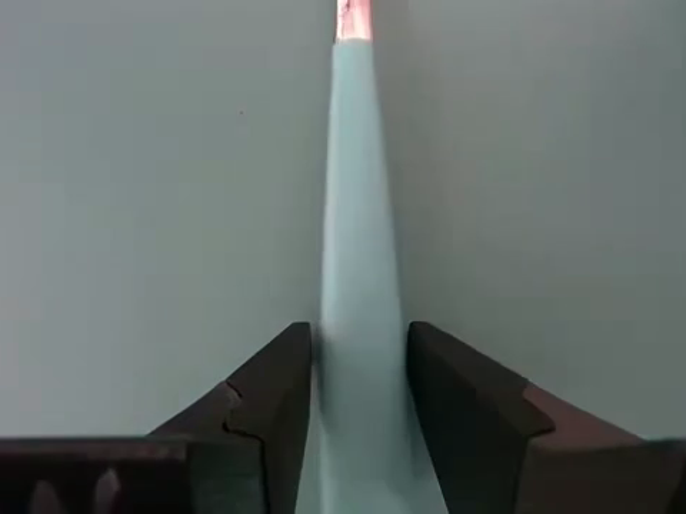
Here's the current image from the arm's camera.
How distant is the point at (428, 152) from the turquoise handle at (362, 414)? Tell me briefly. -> It comes to 6.1 cm.
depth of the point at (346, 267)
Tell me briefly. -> The depth is 10.1 cm.
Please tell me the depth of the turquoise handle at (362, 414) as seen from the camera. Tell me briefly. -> It's about 9.7 cm away.
